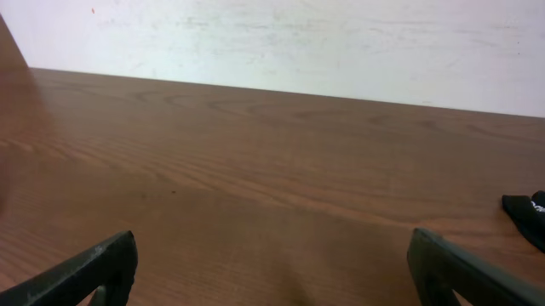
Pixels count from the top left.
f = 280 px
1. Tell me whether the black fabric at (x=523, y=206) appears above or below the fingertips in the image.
Above.
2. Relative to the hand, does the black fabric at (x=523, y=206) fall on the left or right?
right
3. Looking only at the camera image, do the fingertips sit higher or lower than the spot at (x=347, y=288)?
Higher.
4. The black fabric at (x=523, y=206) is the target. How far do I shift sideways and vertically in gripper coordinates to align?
30 cm to the right and 12 cm down.
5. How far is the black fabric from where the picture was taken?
Around 32 cm.
